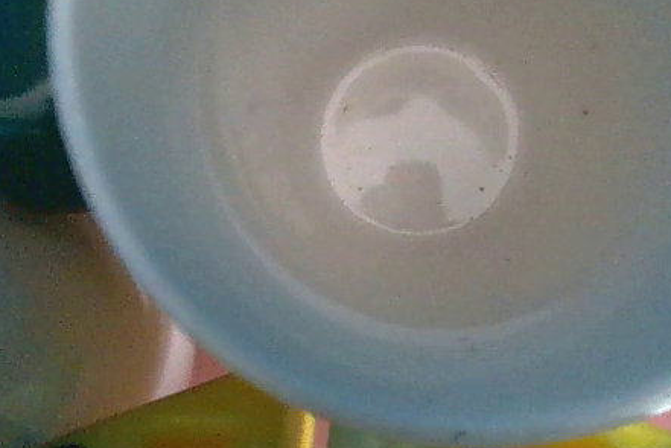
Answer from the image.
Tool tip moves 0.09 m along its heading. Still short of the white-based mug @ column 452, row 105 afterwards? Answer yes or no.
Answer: no
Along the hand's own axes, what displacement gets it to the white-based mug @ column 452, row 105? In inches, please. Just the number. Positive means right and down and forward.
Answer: [0.6, -1.2, 1.7]
